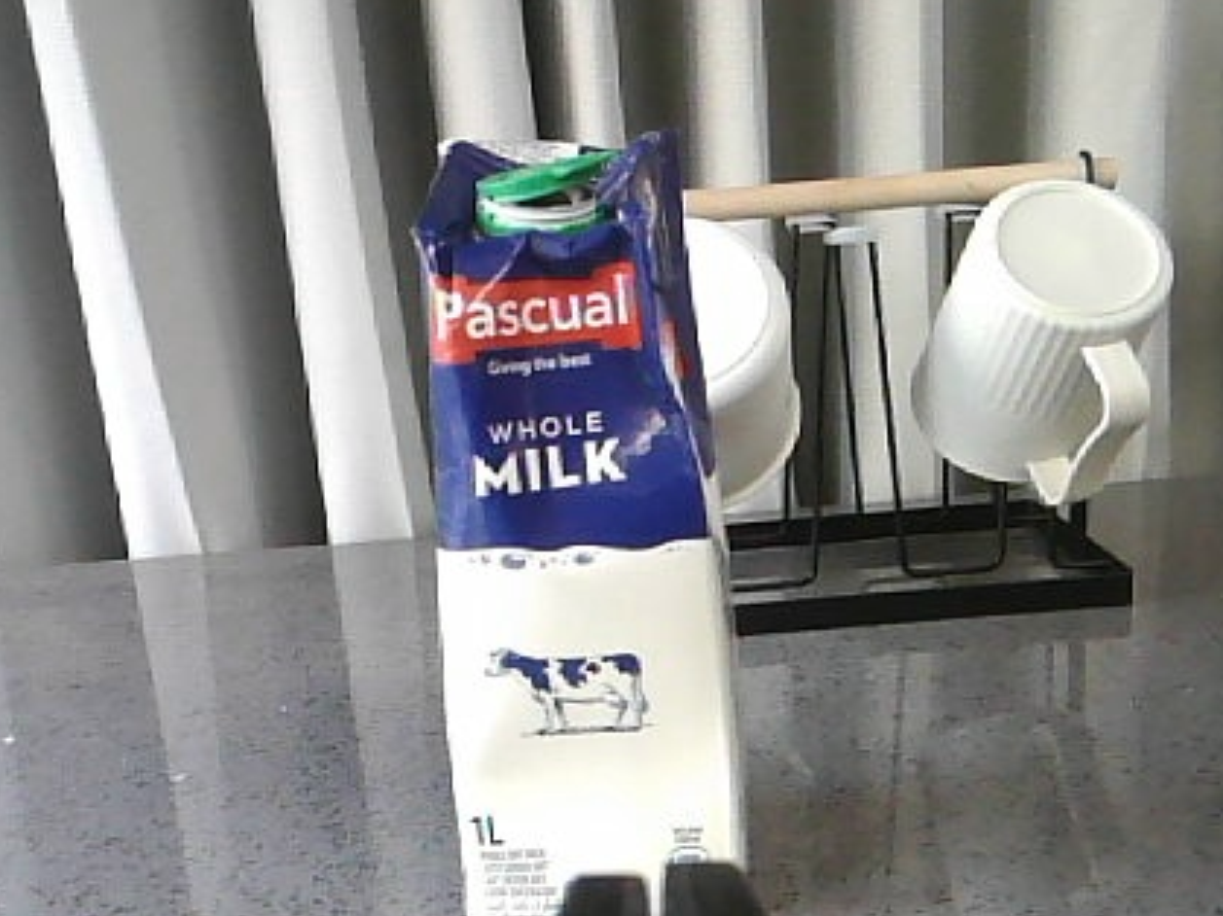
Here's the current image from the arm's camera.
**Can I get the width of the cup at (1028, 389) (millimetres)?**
82 mm

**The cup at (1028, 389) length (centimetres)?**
11.8 cm

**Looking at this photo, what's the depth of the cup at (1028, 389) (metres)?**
0.546 m

